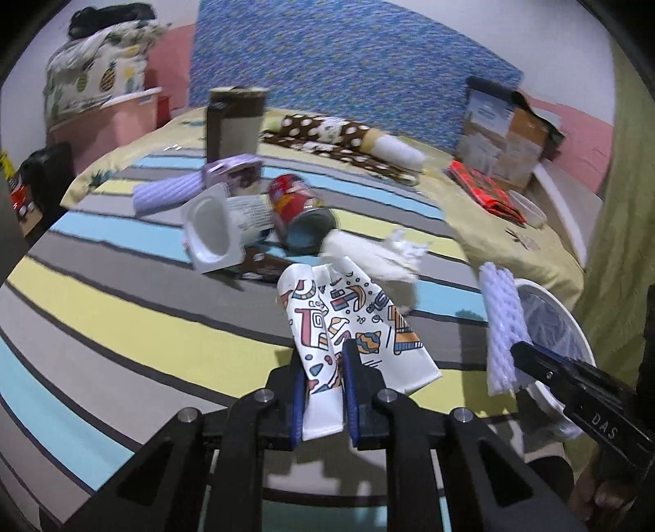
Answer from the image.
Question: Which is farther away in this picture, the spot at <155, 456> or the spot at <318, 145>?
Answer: The spot at <318, 145>

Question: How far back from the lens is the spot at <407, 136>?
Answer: About 1.229 meters

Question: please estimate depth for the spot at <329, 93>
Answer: About 1.079 meters

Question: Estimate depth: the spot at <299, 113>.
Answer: About 1.098 meters

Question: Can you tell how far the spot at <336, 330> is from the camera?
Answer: About 0.125 meters

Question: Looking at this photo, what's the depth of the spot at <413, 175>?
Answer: About 0.675 meters

